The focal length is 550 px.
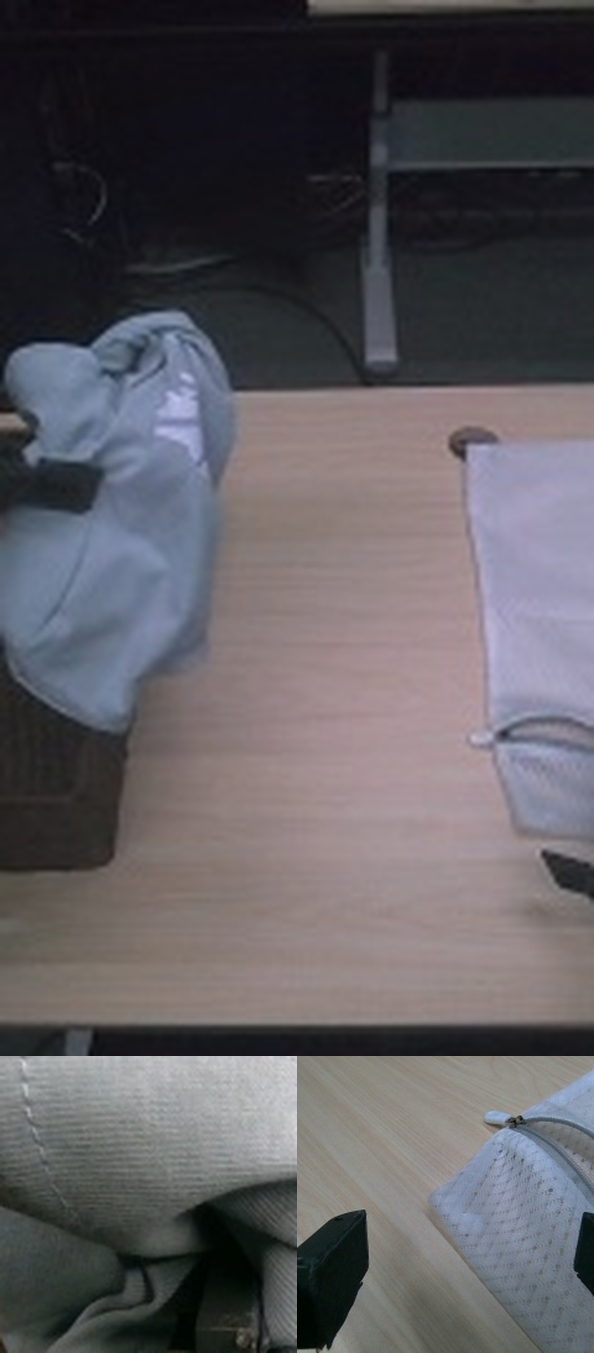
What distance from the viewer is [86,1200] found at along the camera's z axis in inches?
2.81

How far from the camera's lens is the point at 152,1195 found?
0.070 metres

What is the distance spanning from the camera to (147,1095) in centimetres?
6.5

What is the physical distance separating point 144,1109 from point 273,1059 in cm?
1.7

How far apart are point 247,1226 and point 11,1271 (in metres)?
0.044

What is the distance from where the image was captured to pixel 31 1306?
104 mm

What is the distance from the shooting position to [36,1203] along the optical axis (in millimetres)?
73

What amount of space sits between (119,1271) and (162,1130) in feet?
0.123

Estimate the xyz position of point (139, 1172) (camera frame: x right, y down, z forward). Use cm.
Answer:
(-0.1, -0.4, 6.8)

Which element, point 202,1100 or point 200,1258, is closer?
point 202,1100

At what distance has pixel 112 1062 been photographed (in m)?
0.065

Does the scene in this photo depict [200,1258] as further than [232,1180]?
Yes

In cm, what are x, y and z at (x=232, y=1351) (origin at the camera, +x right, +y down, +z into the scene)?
(1.1, 1.9, 7.1)

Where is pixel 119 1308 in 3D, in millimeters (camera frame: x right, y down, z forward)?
(-5, 18, 96)

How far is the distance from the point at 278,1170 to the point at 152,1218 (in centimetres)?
1.8

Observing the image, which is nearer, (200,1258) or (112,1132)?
(112,1132)

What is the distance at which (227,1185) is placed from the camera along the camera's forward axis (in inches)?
2.71

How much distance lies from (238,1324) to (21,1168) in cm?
3.3

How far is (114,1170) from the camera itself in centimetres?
6.8

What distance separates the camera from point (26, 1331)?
108 millimetres
